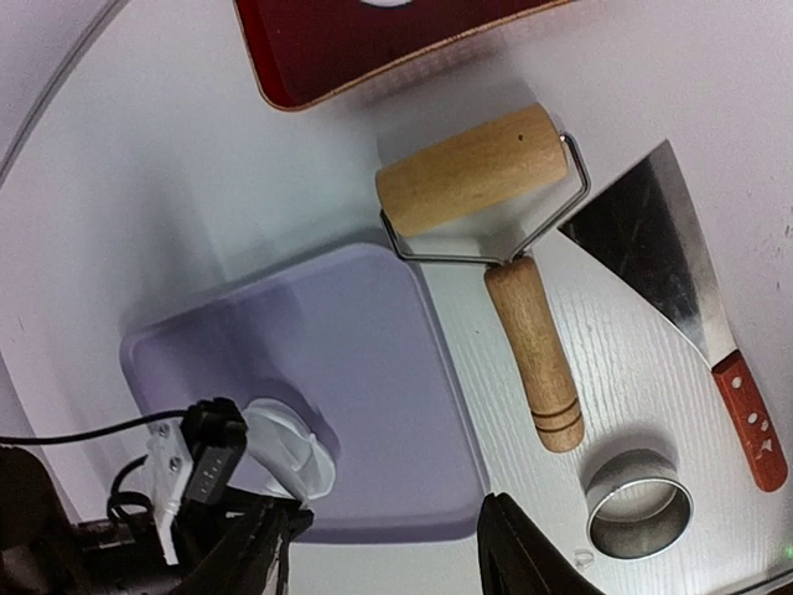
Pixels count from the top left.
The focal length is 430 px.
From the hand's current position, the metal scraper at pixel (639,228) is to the right.
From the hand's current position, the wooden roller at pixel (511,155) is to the right.
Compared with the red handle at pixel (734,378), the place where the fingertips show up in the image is lower.
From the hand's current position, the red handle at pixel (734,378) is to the right.
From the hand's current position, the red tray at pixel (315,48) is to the left.
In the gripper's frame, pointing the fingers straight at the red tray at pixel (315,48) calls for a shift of 2 in to the left and 5 in up.
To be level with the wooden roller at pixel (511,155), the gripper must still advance 5 in.
